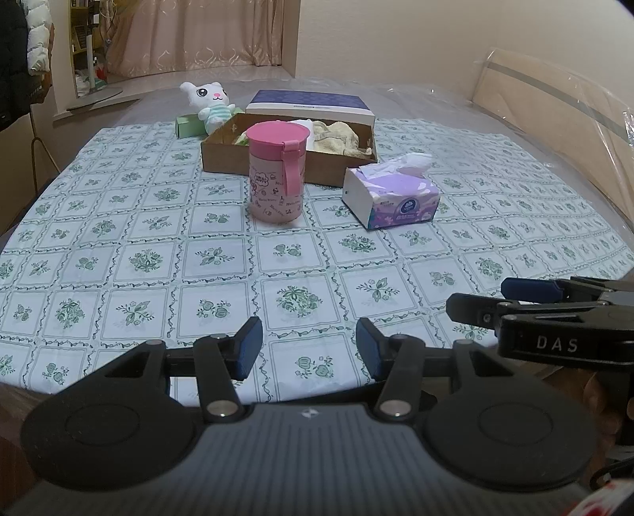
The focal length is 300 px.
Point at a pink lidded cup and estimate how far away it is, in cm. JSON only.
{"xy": [277, 170], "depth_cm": 39.8}
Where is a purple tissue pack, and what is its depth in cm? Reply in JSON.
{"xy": [392, 195], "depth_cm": 42.3}
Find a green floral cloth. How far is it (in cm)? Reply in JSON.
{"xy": [158, 258], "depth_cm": 37.2}
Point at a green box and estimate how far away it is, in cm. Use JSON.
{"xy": [188, 125], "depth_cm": 68.8}
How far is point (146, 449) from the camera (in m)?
0.043
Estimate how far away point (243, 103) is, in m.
0.926
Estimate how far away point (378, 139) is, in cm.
74.6
